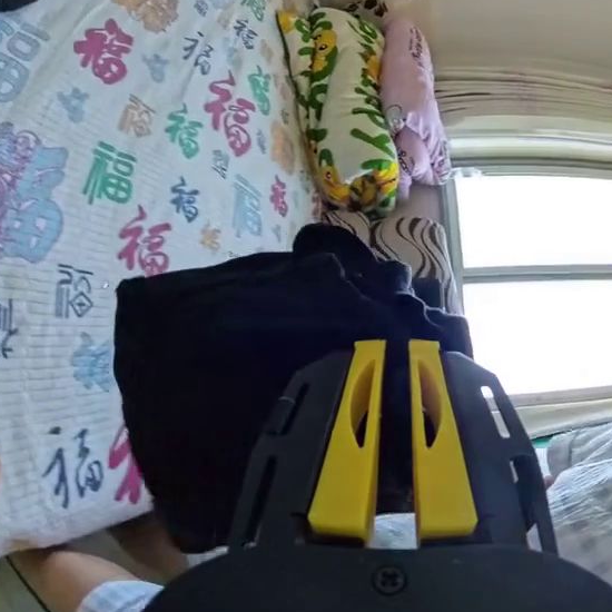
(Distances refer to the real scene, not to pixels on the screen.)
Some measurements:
Query: The spot at (589, 249) is how far from the spot at (432, 210)?
Result: 1.1m
Query: Quick check: how far is the spot at (305, 218) from the spot at (311, 142)?
Result: 0.3m
Query: Report the depth value at the spot at (358, 77).
Result: 1.1m
Query: Distance of the spot at (578, 108) from the lens?
Result: 1.2m
Query: Can you tell me whether the spot at (432, 210) or the spot at (311, 142) is closer to the camera?
Result: the spot at (311, 142)
Query: please estimate depth for the spot at (305, 218)
Result: 1.2m
Query: For the log: distance between the spot at (578, 108) and the spot at (358, 77)?
Result: 1.4m
Query: How far does the spot at (443, 145) lie from the point of view of this shot?
Result: 1.3m
